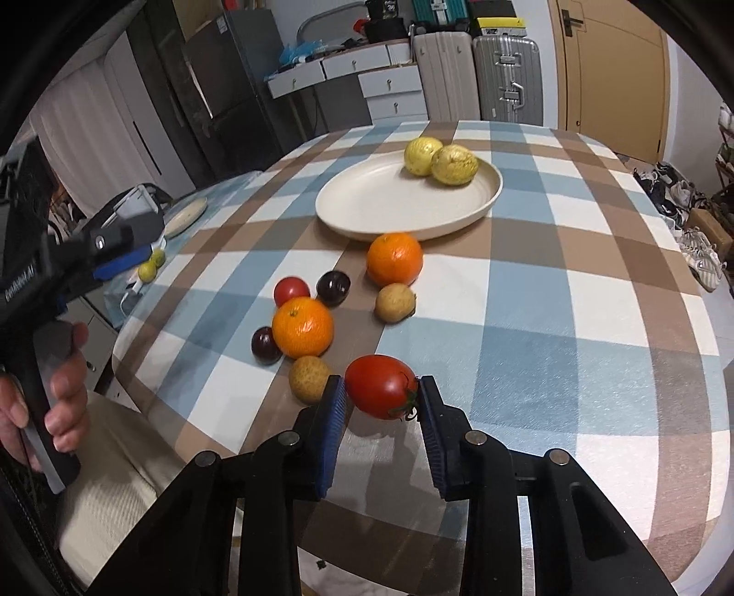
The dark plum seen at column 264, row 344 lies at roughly 20.5 cm from the camera.
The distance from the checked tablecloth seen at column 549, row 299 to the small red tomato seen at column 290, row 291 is 21.4 cm.
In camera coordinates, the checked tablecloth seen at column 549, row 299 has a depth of 19.8 cm.
